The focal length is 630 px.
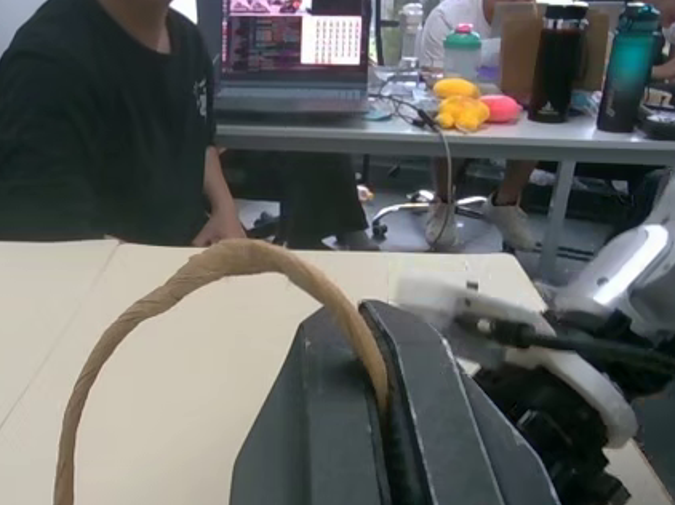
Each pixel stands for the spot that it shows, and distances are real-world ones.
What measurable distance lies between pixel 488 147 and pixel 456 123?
0.245ft

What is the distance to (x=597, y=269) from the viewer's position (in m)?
0.324

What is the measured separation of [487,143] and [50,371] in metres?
0.826

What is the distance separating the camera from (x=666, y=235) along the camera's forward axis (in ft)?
1.014

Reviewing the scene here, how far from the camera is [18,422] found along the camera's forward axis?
0.435 meters

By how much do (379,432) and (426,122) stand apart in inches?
44.08

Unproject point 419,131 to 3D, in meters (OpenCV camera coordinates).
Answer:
(0.143, -0.211, 1.126)

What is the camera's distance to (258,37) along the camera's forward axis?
4.184ft

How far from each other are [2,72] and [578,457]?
2.819 ft

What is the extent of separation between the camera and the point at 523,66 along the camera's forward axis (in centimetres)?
122.1

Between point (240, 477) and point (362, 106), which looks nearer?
point (240, 477)

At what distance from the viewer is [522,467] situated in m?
0.064

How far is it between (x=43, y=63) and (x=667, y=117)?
99.0 cm

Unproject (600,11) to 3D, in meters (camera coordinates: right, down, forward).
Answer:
(0.463, -0.426, 1.158)

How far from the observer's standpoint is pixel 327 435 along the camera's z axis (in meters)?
0.063

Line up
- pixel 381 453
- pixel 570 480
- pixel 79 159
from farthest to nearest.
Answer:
1. pixel 79 159
2. pixel 570 480
3. pixel 381 453

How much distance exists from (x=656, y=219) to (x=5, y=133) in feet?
2.627

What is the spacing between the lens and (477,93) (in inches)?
47.91

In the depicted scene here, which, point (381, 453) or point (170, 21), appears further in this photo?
point (170, 21)

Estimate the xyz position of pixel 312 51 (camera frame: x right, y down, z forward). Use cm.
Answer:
(-5.2, -40.6, 128.4)

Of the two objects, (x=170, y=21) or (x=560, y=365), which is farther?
(x=170, y=21)

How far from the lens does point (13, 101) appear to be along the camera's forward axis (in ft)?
2.699

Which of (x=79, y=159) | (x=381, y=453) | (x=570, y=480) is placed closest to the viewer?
(x=381, y=453)
